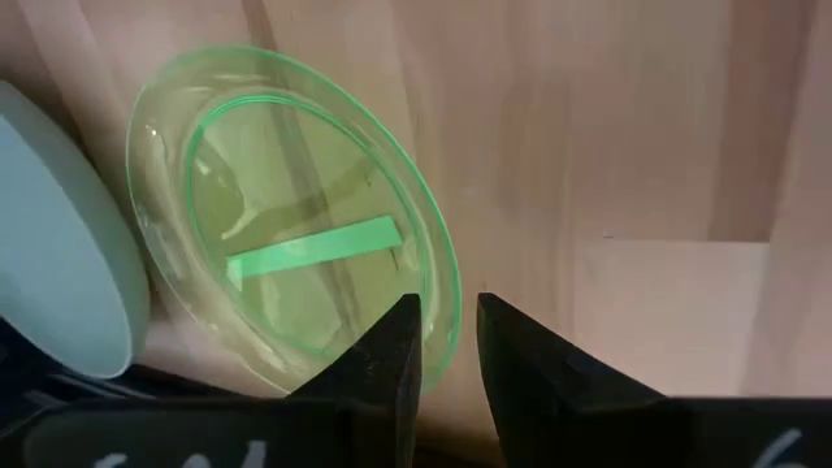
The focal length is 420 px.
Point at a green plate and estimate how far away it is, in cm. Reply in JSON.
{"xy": [293, 225], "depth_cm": 17.9}
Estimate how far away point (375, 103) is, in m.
0.14
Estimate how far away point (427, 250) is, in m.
0.16
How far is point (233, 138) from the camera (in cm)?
17.1
